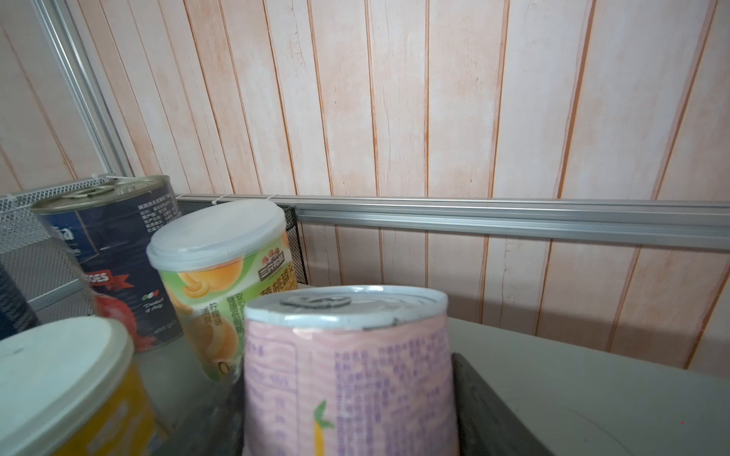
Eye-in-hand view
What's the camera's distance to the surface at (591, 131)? Along the camera's viewing axis, the surface at (591, 131) is 0.25 m out.
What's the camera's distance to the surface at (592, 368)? Along the camera's viewing axis, the surface at (592, 368) is 0.14 m out.
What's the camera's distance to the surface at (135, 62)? Along the camera's viewing axis, the surface at (135, 62) is 0.45 m out.
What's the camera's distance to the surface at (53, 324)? Along the camera's viewing axis, the surface at (53, 324) is 0.10 m out.
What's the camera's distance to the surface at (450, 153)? Along the camera's viewing axis, the surface at (450, 153) is 0.31 m out.
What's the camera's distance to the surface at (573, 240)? Along the camera's viewing axis, the surface at (573, 240) is 0.28 m out.
